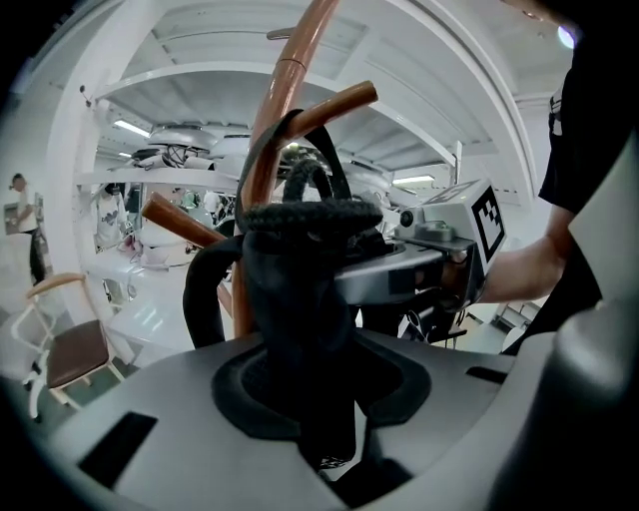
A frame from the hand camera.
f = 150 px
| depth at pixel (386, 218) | 59 cm |
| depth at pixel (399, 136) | 61 cm |
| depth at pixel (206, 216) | 76 cm |
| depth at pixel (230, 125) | 78 cm |
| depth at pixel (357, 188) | 66 cm |
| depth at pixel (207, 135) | 54 cm |
